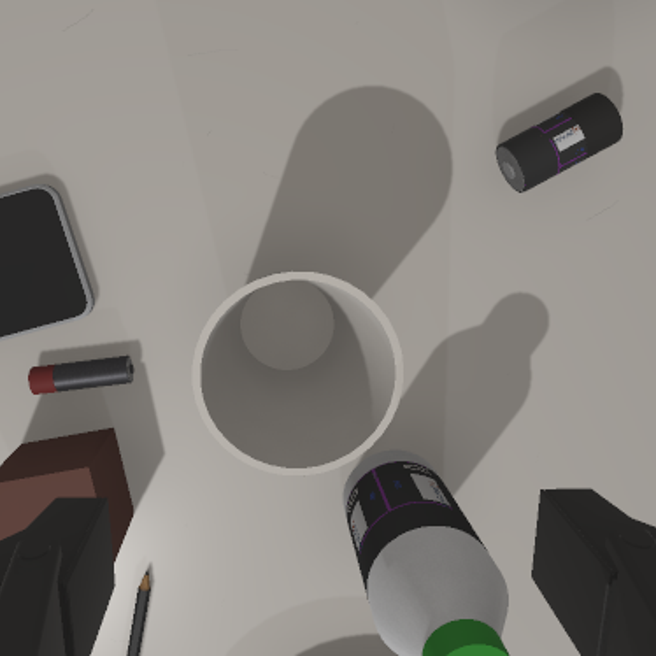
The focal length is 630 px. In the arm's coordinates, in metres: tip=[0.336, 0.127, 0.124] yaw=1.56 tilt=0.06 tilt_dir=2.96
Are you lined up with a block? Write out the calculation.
Block: at (58, 477)
Spot straight below the gripper: (284, 323)
Error right in the image ~ -0.105 m
Error up in the image ~ -0.061 m
Image right, in the arm's axes = (cos(yaw), sin(yaw)) = (cos(1.56), sin(1.56)) = (0.011, 1.000)
Image up, in the arm's axes = (-sin(yaw), cos(yaw)) = (-1.000, 0.011)
Move = error right * image right + error up * image up = -0.105 * (0.011, 1.000) + (-0.061) * (-1.000, 0.011) = (0.060, -0.106) m
New position = tip + move = (0.336, 0.127) + (0.060, -0.106) = (0.396, 0.021) m
Distance to move = sqrt(0.060**2 + (-0.106)**2) = 0.122 m
Lined up (within 0.02 m)? 0.122 >= 0.02, so no
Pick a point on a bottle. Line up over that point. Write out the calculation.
Bottle: at (423, 562)
Spot straight below the gripper: (284, 323)
Error right in the image ~ 0.050 m
Error up in the image ~ -0.077 m
Image right, in the arm's axes = (cos(yaw), sin(yaw)) = (cos(1.56), sin(1.56)) = (0.011, 1.000)
Image up, in the arm's axes = (-sin(yaw), cos(yaw)) = (-1.000, 0.011)
Move = error right * image right + error up * image up = 0.050 * (0.011, 1.000) + (-0.077) * (-1.000, 0.011) = (0.078, 0.049) m
New position = tip + move = (0.336, 0.127) + (0.078, 0.049) = (0.414, 0.176) m
Distance to move = sqrt(0.078**2 + 0.049**2) = 0.092 m
Lined up to begin with (within 0.02 m)? 0.092 >= 0.02, so no
